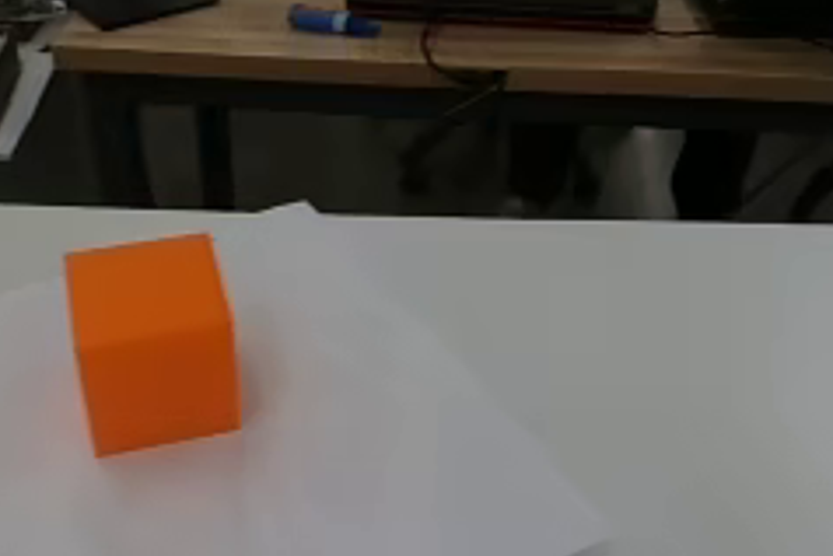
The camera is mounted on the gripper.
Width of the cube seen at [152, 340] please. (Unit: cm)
5.0 centimetres

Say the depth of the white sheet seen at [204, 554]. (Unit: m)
0.327 metres

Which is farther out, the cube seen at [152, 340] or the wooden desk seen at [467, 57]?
the wooden desk

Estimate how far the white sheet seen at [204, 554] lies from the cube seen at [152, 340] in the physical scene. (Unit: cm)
6.9 centimetres

